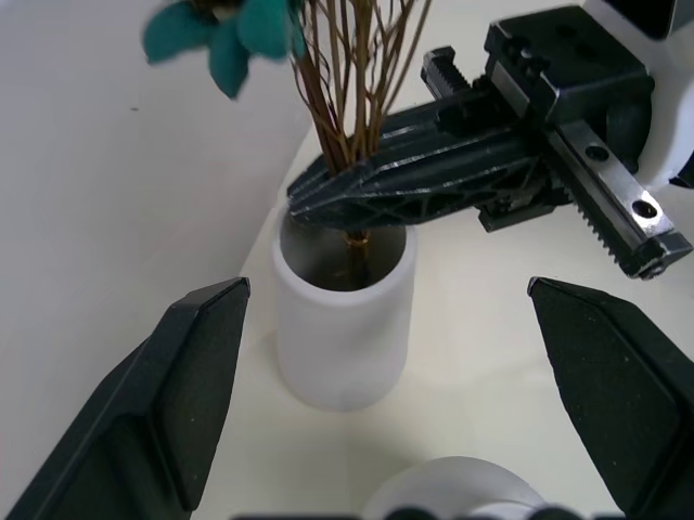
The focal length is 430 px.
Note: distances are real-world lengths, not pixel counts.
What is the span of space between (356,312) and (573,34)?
11.0 centimetres

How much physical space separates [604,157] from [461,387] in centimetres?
18.8

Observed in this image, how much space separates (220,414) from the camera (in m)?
0.082

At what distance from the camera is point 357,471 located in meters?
0.246

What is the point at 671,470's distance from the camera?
62 millimetres

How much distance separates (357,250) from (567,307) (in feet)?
0.318

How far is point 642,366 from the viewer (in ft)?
0.214

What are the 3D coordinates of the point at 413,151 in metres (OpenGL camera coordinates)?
(0.019, 0.033, -0.126)

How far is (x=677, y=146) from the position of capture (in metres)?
0.122

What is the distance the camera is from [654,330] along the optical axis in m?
0.071

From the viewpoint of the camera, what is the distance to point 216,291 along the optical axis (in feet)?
0.284

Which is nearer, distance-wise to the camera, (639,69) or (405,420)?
(639,69)

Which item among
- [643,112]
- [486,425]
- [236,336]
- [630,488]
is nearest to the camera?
[630,488]

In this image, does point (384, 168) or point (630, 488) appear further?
point (384, 168)

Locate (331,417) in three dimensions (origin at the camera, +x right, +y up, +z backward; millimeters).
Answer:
(-10, -95, -260)

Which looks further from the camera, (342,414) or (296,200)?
(342,414)

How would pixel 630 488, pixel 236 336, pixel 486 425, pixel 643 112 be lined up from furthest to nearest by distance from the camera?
pixel 486 425 → pixel 643 112 → pixel 236 336 → pixel 630 488

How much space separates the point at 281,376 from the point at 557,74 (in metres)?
0.224

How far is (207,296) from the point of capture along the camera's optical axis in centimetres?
8.4

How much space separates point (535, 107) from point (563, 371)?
7.3 cm

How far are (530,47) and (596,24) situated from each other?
0.071 ft

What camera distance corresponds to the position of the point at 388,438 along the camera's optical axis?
0.255 metres

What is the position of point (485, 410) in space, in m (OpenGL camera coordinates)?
(0.084, -0.091, -0.262)
